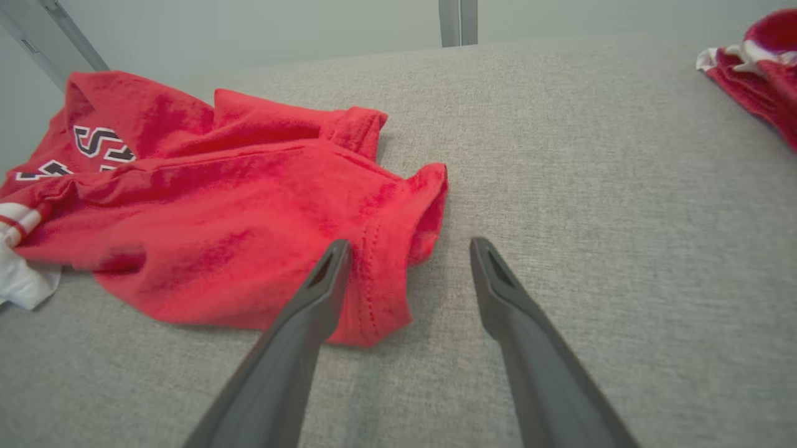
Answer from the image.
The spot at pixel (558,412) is 5.2 centimeters above the table.
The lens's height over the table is 12.3 centimeters.
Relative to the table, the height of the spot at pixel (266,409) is 6.2 centimeters.
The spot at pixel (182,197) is 1.9 centimeters above the table.
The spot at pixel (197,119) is 2.9 centimeters above the table.
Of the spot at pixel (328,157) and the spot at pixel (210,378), the spot at pixel (210,378) is lower.
